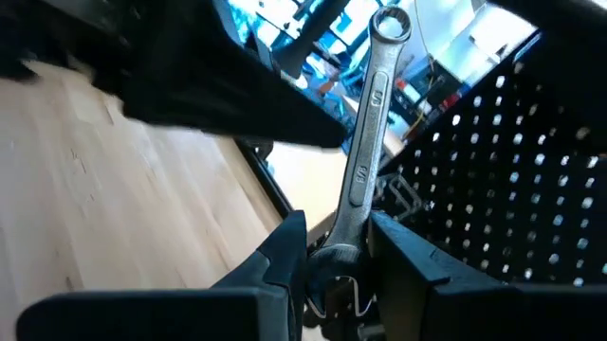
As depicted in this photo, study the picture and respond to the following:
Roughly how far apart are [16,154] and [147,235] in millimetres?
149

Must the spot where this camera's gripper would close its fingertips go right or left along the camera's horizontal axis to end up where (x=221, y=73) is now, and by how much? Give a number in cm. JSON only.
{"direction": "left", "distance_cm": 4.5}

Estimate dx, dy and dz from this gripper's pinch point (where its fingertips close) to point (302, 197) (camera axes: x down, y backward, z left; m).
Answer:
(0.036, -0.544, 0.026)

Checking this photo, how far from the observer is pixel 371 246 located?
9.3 cm

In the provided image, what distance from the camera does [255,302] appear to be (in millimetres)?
39

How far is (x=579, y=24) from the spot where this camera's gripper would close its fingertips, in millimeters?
179

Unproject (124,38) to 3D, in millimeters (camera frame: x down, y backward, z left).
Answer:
(-46, -105, 64)

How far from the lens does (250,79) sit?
0.384 ft

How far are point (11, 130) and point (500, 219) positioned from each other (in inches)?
20.03

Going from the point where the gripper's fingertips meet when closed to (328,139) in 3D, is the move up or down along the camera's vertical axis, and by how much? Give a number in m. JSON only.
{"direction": "up", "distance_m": 0.031}

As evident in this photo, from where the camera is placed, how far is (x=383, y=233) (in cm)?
8.4

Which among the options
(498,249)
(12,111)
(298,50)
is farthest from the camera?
(298,50)

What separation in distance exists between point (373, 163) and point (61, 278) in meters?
0.300

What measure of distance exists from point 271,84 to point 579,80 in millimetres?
184

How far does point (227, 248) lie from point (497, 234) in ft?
1.051

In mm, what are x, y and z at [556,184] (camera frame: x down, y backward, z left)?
(11, -270, -220)

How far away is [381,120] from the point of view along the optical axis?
107 millimetres

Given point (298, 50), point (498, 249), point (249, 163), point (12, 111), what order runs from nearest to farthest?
point (498, 249) → point (12, 111) → point (249, 163) → point (298, 50)

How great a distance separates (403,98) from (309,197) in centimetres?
284.8

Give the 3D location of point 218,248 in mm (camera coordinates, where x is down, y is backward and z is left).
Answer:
(102, -405, 120)

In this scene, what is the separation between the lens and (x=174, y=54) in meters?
0.108

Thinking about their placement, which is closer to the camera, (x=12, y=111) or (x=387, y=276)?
(x=387, y=276)

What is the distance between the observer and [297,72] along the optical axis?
6.548 feet

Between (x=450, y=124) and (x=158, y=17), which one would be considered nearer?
(x=158, y=17)

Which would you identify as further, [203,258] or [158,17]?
[203,258]

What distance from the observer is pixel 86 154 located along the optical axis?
14.31 inches

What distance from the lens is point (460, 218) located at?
308 mm
